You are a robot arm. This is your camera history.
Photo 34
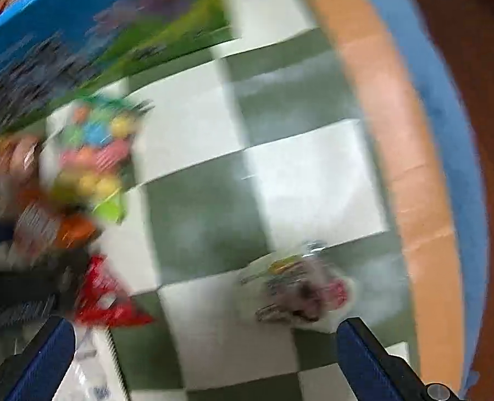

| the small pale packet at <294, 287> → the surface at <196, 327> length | 7.1 centimeters |
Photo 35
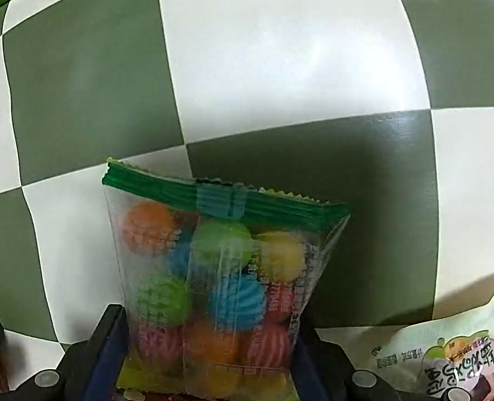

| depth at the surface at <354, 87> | 10.9 centimeters |
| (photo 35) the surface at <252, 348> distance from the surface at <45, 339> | 11.3 centimeters |
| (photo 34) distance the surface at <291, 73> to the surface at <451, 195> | 14.3 centimeters |
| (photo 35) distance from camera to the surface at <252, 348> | 9.1 centimeters |
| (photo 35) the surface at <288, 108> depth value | 11.3 centimeters |
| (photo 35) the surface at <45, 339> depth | 13.5 centimeters |
